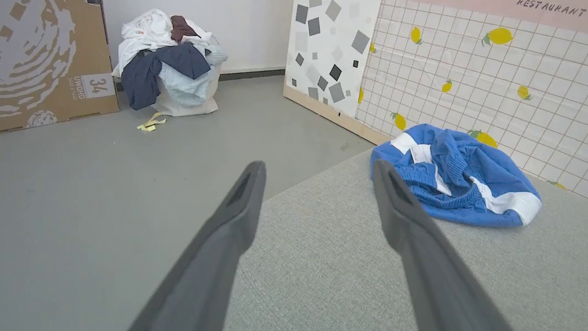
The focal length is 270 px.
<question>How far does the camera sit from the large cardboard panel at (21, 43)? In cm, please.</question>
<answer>93.5</answer>
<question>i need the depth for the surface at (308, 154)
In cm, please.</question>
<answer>117.2</answer>
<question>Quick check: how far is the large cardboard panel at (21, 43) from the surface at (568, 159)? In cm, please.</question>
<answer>187.0</answer>
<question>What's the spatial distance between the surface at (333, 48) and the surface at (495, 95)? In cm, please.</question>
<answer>72.2</answer>
